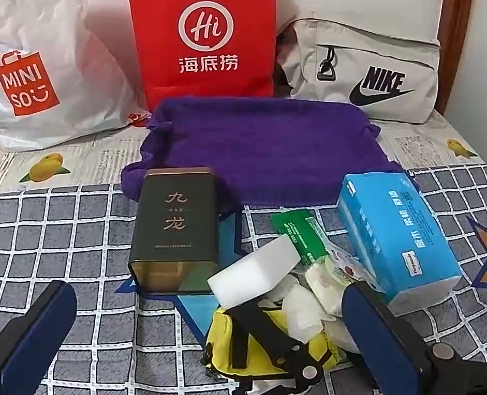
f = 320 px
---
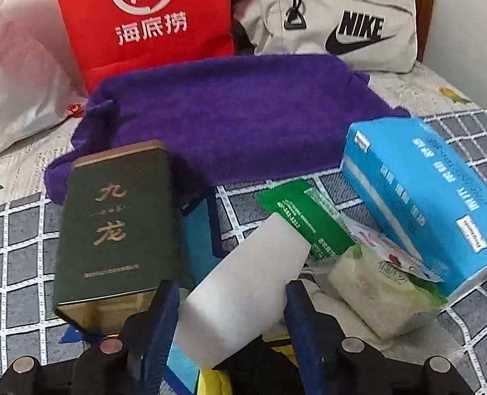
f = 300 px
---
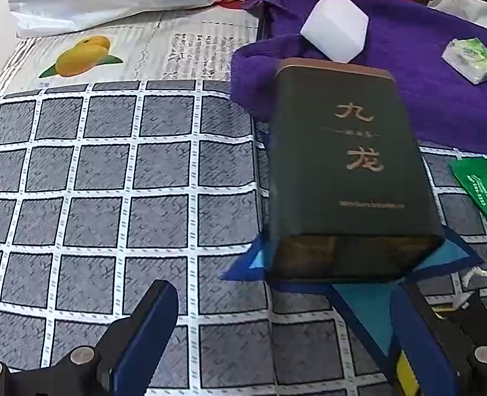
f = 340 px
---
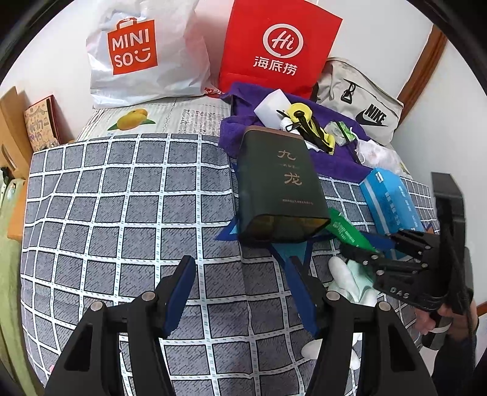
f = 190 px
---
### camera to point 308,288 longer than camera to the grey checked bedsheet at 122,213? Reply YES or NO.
NO

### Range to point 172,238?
0.180 m

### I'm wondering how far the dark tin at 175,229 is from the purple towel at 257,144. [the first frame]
0.237 m

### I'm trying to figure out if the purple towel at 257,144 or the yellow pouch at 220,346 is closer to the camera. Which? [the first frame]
The yellow pouch

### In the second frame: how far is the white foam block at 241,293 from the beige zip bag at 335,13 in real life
0.435 m

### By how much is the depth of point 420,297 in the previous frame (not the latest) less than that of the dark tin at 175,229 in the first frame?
0.183 m

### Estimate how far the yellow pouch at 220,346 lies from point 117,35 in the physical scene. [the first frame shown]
0.565 m

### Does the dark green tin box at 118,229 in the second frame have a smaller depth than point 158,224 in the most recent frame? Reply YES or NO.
YES

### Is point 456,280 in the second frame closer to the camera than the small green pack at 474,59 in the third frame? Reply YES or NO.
YES

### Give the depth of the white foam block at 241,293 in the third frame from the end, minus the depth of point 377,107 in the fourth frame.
-0.246 m

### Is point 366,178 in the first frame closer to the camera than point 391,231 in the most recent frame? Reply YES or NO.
NO

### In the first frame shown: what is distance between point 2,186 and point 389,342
0.522 m

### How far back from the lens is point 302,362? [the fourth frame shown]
0.136 m

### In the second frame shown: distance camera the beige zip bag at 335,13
0.378 m

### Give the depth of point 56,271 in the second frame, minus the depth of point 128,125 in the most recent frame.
-0.107 m

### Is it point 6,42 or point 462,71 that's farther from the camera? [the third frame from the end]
Point 462,71

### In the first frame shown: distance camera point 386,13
0.585 m

